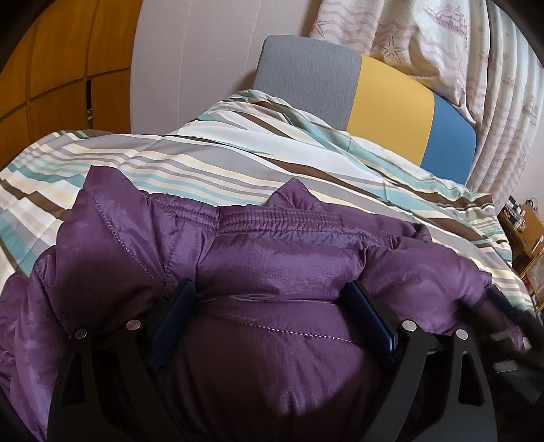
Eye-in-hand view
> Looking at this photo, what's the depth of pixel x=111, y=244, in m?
0.094m.
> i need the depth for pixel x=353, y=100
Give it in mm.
638mm.
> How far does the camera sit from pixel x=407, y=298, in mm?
94mm.
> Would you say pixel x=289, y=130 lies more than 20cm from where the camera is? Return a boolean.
True
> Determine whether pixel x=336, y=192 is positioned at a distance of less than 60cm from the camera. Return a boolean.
True
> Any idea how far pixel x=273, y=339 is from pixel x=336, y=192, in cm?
23.6cm.
